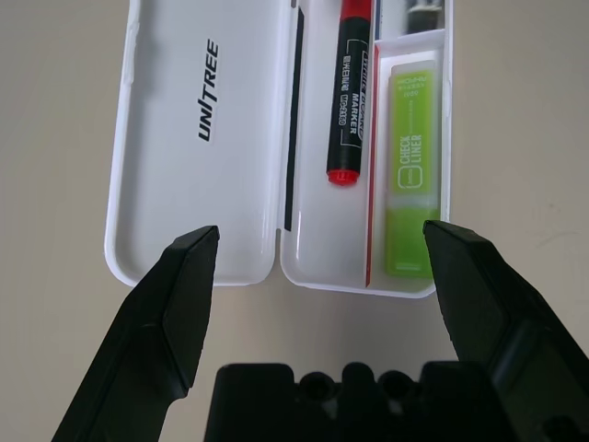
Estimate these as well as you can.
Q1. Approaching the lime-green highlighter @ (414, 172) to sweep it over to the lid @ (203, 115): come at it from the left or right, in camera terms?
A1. right

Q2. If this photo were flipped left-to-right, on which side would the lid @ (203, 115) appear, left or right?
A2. right

